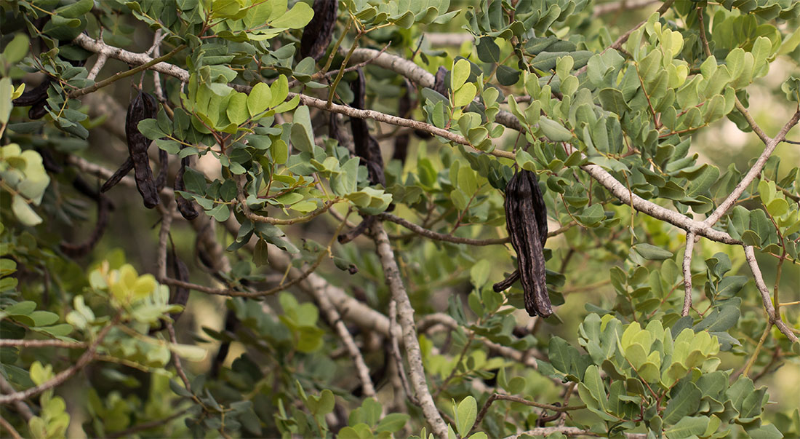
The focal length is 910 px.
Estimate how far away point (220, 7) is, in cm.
80.6
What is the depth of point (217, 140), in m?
0.846
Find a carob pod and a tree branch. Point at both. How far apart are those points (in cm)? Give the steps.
Carob pod: at (364, 153), depth ~ 103.4 cm
Tree branch: at (688, 273), depth ~ 82.5 cm
Offset across the image ~ 32.7 cm
Depth offset = 103.4 - 82.5 = 20.9 cm
Straight-line distance = sqrt(offset across the image**2 + depth offset**2) = sqrt(32.7**2 + 20.9**2) = 38.8 cm
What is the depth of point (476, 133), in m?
0.829
